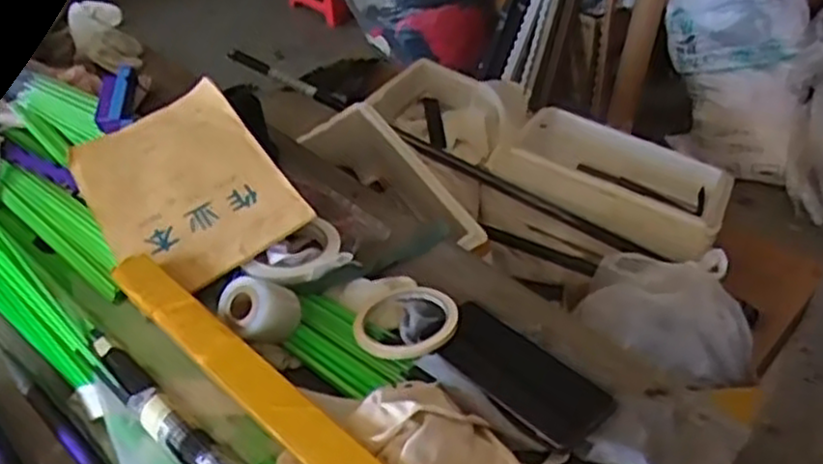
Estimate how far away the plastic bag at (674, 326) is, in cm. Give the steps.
Endpoints: (574, 315), (746, 316)
True size ≈ 22.2 cm
Apparent size = √((746 − 574)² + (316 − 315)²) = 172 px
Focal length ≈ 750 px
Depth = focal length × true size / apparent size = 750 × 22.2 / 172 = 96.8 cm
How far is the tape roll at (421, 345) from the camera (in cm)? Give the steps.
Endpoints: (353, 332), (459, 315)
True size ≈ 9.6 cm
Apparent size = √((459 − 353)² + (332 − 315)²) = 107 px
Depth = focal length × true size / apparent size = 750 × 9.6 / 107 = 67.3 cm
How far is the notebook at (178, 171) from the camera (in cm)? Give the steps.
Endpoints: (105, 240), (262, 147)
True size ≈ 19.2 cm
Apparent size = √((262 − 105)² + (240 − 147)²) = 182 px
Depth = focal length × true size / apparent size = 750 × 19.2 / 182 = 79.1 cm
